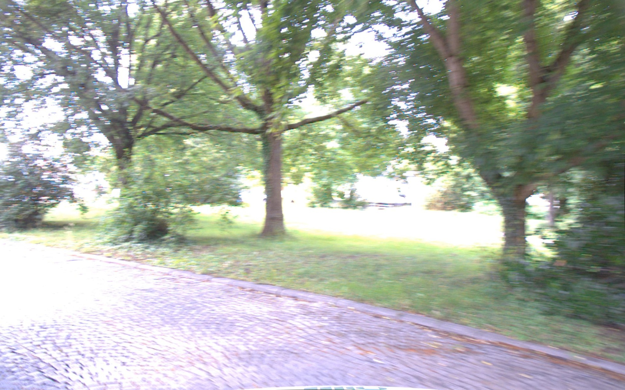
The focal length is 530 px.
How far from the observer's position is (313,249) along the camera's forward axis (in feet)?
40.9

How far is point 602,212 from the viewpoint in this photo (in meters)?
5.53

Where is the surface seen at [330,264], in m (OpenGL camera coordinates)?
(0.25, -1.34, -10.15)

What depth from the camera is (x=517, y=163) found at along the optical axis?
6585 mm

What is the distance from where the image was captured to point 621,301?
5443 mm

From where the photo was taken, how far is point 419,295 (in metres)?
6.87

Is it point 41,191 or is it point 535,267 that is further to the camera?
point 41,191

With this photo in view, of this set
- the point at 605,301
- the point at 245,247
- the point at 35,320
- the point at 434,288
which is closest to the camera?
the point at 605,301

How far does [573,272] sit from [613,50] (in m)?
2.55

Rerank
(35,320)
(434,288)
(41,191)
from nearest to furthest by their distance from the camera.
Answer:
(35,320) → (434,288) → (41,191)

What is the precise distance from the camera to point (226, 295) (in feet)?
24.4

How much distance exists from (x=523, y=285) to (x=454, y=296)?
85 cm

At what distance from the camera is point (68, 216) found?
21.7 m

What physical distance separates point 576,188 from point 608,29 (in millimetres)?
1756

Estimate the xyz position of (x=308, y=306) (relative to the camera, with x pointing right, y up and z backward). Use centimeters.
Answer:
(-12, -146, -698)

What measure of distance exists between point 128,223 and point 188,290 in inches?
232

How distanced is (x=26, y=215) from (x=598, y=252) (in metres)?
14.5

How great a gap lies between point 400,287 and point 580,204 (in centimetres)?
248

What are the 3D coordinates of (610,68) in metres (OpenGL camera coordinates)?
(3.07, 1.24, -5.52)

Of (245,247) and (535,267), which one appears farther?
(245,247)

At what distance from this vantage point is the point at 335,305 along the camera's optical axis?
22.3 ft

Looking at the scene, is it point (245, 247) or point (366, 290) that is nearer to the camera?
point (366, 290)

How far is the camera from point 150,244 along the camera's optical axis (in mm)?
12091
